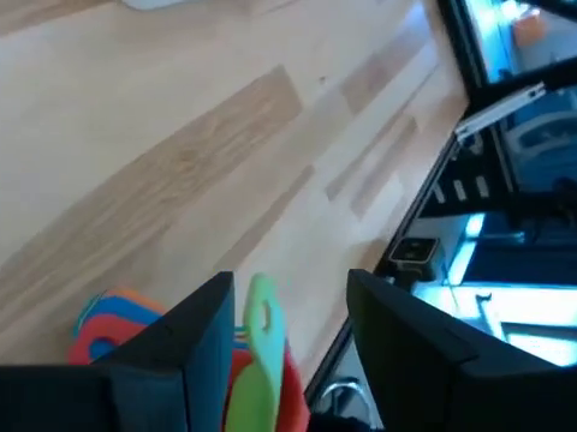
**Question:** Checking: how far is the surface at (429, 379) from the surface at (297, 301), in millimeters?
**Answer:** It comes to 282mm.

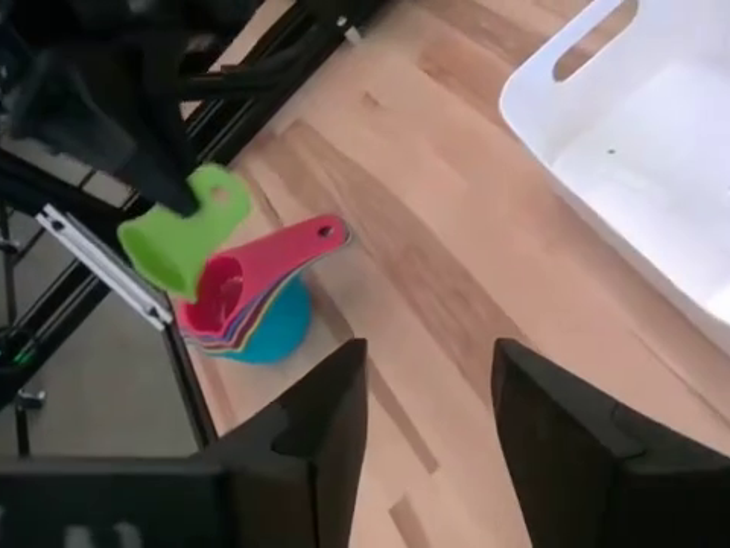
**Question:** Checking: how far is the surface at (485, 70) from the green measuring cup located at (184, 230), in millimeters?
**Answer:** It comes to 269mm.

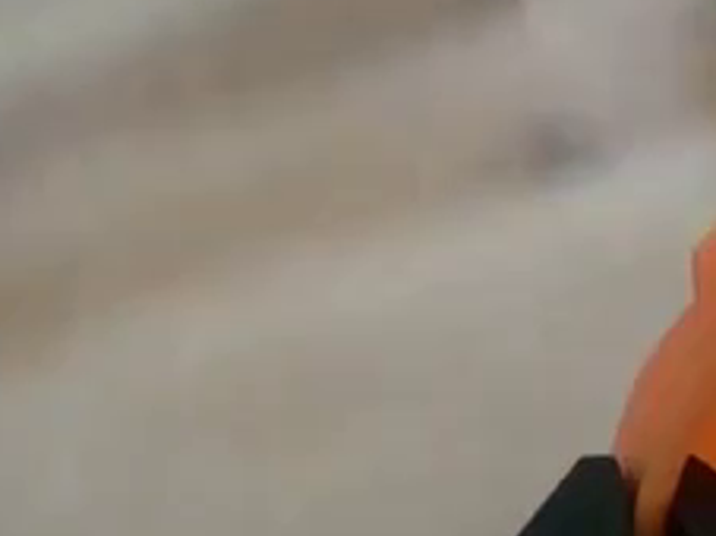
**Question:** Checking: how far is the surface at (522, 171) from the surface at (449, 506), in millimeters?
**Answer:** It comes to 89mm.

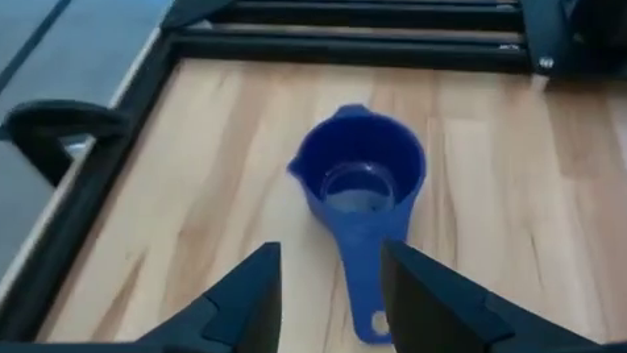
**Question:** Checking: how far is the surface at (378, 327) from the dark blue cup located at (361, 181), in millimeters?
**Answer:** It comes to 97mm.

